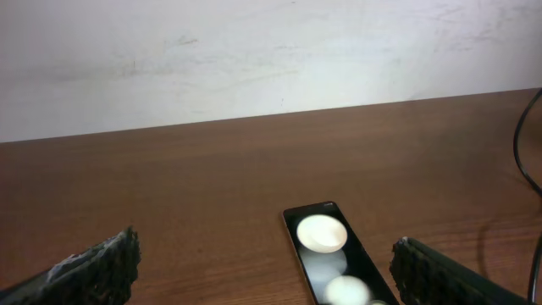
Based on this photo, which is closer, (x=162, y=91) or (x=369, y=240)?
(x=369, y=240)

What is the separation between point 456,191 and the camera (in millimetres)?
375

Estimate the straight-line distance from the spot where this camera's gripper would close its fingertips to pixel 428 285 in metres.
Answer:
0.050

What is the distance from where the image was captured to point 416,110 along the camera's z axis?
61.6 centimetres

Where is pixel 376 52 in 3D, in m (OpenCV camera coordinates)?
(0.229, -0.219, 0.599)

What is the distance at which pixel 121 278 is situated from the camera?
84 millimetres

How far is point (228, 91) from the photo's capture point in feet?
1.933

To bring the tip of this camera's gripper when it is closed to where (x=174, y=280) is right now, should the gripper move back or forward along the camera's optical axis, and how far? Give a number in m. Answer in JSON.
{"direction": "forward", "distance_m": 0.180}

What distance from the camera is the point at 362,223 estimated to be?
1.085 ft

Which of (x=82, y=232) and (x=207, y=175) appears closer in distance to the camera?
(x=82, y=232)

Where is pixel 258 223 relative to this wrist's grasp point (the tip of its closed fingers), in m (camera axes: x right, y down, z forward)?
(-0.015, 0.052, 0.243)

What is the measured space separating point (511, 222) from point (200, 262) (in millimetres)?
361

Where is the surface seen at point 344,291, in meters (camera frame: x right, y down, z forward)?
(0.067, 0.126, 0.250)

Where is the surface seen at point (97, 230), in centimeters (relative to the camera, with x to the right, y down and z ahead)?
(-21.8, 9.6, 34.1)

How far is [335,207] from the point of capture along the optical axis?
0.350 meters

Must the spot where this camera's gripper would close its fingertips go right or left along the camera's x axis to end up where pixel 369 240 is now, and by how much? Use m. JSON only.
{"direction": "right", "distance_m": 0.111}

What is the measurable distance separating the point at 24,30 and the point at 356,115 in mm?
650

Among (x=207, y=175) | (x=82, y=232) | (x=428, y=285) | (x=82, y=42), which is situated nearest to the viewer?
(x=428, y=285)

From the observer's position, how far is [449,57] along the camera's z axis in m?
0.630

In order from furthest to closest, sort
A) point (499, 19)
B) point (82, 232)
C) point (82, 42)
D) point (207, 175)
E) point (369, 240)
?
point (499, 19) > point (82, 42) > point (207, 175) > point (82, 232) > point (369, 240)

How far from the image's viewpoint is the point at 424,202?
35.7cm

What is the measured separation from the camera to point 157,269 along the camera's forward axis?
0.942 feet

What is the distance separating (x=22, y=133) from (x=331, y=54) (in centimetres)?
66.6

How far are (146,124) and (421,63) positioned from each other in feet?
2.077

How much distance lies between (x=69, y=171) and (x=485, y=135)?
2.440 feet

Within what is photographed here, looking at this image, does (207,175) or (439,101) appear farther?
(439,101)

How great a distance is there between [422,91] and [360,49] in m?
0.204
